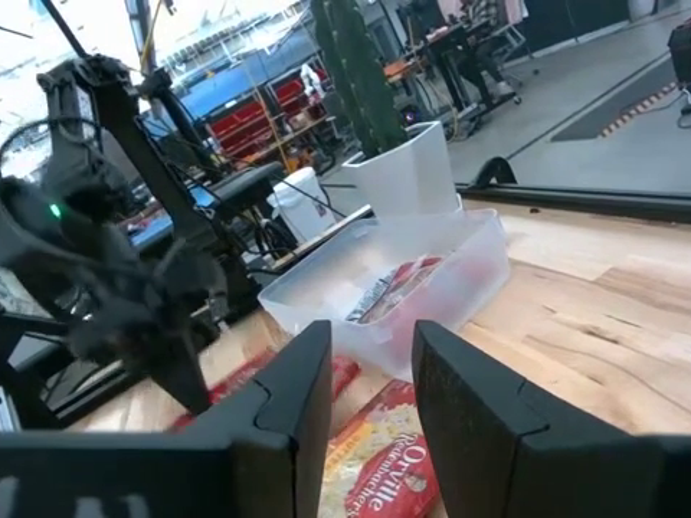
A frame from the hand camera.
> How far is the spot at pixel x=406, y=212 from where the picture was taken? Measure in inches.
The depth of the spot at pixel x=406, y=212 is 23 inches.
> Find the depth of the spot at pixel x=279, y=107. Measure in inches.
Relative to the camera, the spot at pixel x=279, y=107 sits at a depth of 147 inches.
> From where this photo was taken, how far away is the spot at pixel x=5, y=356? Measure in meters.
The spot at pixel x=5, y=356 sits 0.60 meters from the camera.
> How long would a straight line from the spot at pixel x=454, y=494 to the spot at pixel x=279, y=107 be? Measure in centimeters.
Measured in 3D, the distance from the spot at pixel x=454, y=494 to the spot at pixel x=279, y=107 is 389 centimeters.
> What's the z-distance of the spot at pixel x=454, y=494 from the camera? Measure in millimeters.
The spot at pixel x=454, y=494 has a depth from the camera of 81 millimeters.
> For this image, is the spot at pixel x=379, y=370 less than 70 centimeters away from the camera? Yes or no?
yes
